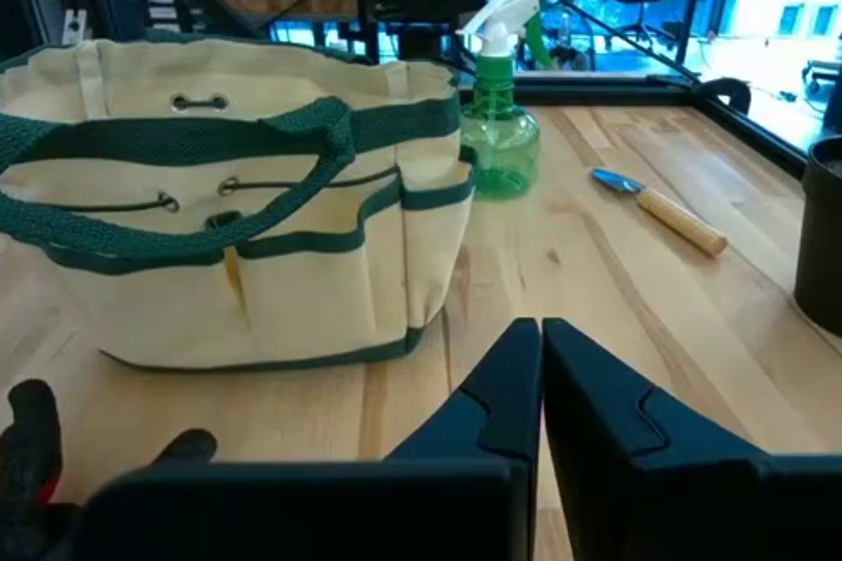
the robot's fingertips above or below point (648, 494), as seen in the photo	Above.
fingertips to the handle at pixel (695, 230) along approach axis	0.310 m.
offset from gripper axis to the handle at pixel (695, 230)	Right: 0.141 m, down: 0.078 m.
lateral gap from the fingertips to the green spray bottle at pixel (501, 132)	Left: 0.007 m.
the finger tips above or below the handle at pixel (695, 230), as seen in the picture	Below.
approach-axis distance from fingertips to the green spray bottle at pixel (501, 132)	0.381 m.
